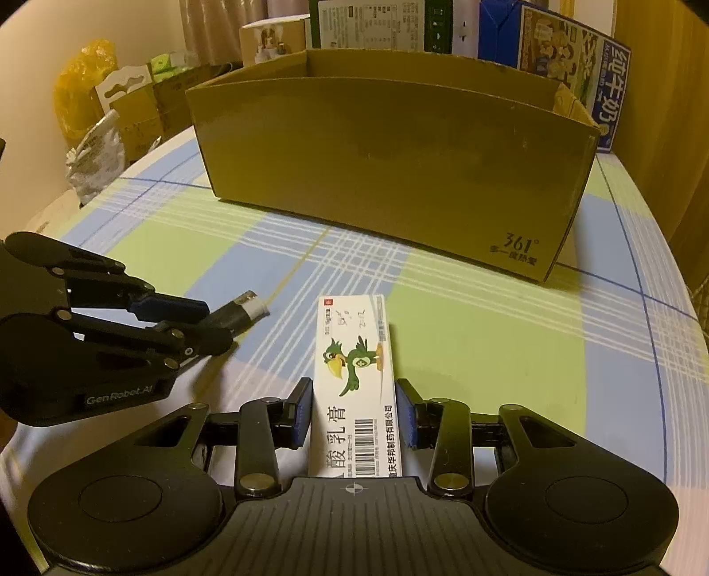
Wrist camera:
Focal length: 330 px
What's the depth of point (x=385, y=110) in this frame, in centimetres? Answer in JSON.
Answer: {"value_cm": 18.7}
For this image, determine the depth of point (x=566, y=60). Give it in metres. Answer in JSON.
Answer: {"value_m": 0.302}
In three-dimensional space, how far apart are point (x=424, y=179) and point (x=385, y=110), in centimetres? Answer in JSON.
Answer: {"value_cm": 5.6}
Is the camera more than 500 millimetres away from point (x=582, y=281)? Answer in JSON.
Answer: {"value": false}
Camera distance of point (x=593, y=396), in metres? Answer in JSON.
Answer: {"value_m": 0.167}
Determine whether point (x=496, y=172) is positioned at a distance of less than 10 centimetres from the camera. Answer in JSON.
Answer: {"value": false}
